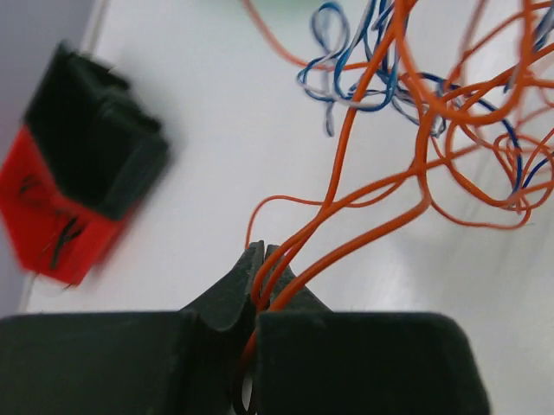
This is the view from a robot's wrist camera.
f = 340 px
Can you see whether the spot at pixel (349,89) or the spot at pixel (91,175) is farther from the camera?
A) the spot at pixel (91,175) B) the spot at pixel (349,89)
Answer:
A
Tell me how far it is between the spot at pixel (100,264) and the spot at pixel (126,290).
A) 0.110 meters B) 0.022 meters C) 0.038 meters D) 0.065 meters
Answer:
D
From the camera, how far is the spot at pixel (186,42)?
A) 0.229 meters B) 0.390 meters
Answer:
B
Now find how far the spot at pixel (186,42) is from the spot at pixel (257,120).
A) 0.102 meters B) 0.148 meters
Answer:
B
